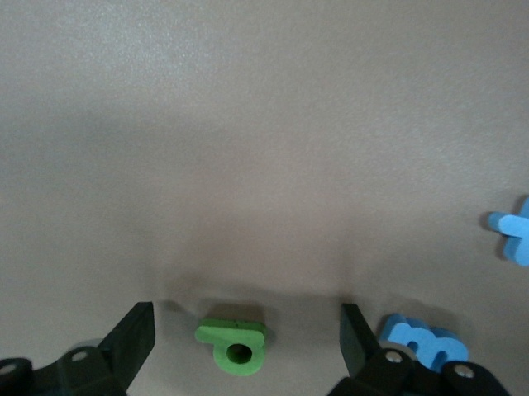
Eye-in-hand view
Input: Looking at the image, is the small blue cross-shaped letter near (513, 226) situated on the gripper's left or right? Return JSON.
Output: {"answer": "right"}
